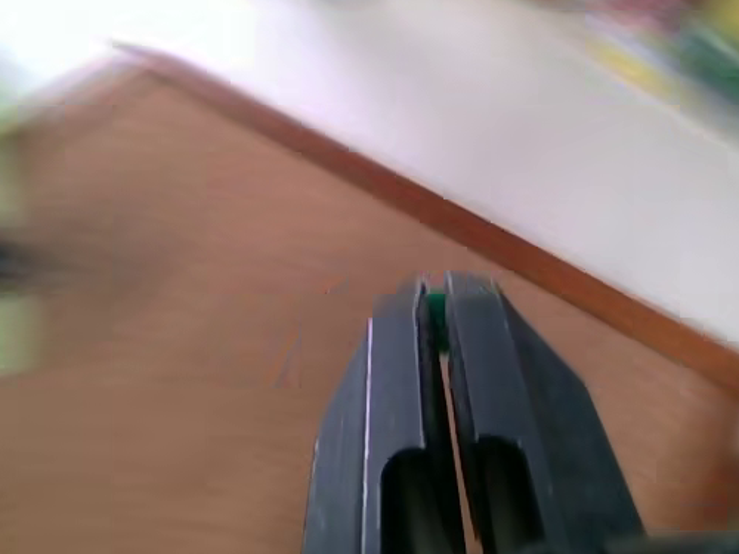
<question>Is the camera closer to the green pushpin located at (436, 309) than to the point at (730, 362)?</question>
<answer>yes</answer>
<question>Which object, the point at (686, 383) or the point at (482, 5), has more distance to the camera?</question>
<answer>the point at (482, 5)</answer>
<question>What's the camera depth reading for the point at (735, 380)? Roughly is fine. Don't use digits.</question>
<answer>twenty-five centimetres</answer>
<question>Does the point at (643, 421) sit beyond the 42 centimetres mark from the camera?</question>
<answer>no</answer>
